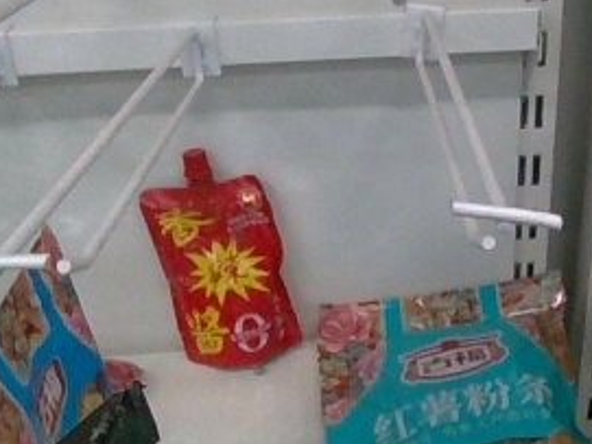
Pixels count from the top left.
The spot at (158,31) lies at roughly 58.0 centimeters from the camera.
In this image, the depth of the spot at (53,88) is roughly 62.3 centimeters.
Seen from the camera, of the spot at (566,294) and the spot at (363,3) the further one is the spot at (566,294).
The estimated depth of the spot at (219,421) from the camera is 65.9 centimeters.
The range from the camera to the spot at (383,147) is 65.2 centimeters.
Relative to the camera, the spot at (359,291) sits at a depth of 71.3 centimeters.
